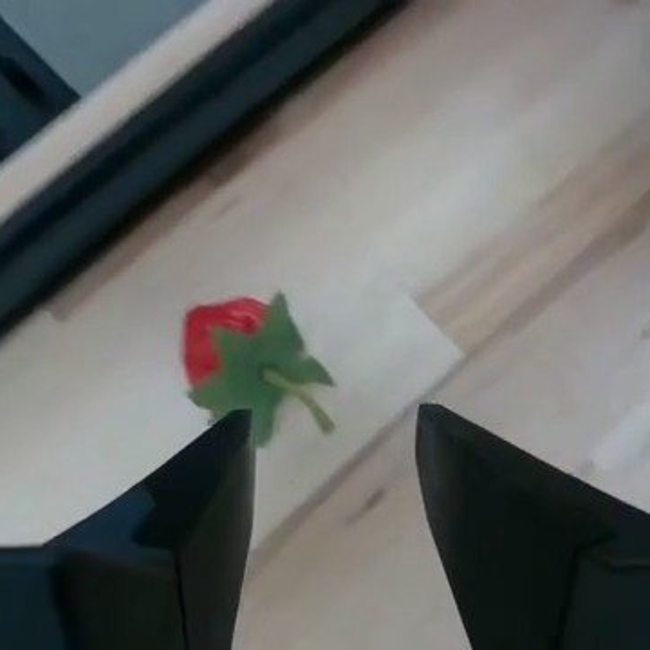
Q: What's the lateral misalignment of the strawberry near (233,347) relative to the jaws in cm?
A: 2.3 cm to the left, approximately.
Q: What forward distance along the tool axis separates the fingertips from the strawberry near (233,347) in cm?
A: The strawberry near (233,347): 5.5 cm.
